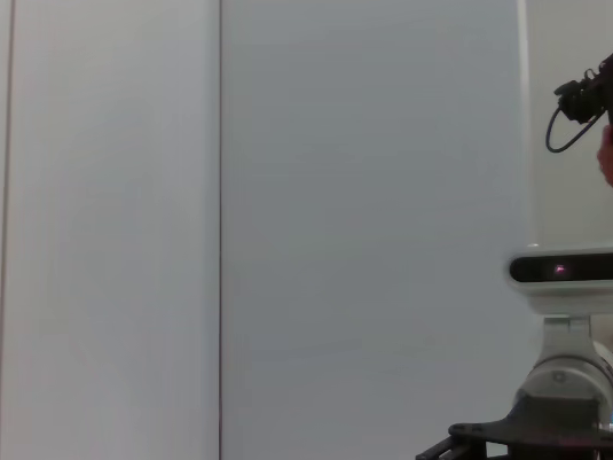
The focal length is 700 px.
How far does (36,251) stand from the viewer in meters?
0.59

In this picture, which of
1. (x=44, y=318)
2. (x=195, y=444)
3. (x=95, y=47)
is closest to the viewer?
(x=44, y=318)

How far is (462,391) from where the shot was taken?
824mm

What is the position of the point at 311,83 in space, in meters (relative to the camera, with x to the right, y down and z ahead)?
(0.006, -0.191, 0.912)

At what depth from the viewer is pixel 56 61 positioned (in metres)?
0.63

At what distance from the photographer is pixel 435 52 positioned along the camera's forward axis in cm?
86.6

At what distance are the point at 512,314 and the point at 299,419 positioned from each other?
0.955 ft

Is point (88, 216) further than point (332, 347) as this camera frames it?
No

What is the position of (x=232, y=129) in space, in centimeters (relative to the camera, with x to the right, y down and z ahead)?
(-10.0, -13.6, 94.1)

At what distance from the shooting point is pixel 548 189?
1.67 meters

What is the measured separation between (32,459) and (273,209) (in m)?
0.44

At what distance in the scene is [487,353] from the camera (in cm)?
81.9

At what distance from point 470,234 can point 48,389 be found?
1.635ft

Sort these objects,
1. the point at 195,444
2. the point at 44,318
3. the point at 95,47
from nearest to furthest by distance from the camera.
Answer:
1. the point at 44,318
2. the point at 95,47
3. the point at 195,444

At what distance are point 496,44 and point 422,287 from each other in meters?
0.30

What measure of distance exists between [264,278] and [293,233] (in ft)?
0.23

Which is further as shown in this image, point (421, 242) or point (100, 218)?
point (421, 242)

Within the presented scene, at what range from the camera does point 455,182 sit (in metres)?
0.85

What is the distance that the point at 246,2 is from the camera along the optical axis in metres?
0.95

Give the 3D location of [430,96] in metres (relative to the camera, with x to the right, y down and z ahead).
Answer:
(0.150, -0.162, 0.864)

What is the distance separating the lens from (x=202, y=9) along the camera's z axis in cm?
92.2

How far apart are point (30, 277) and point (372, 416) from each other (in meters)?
0.45
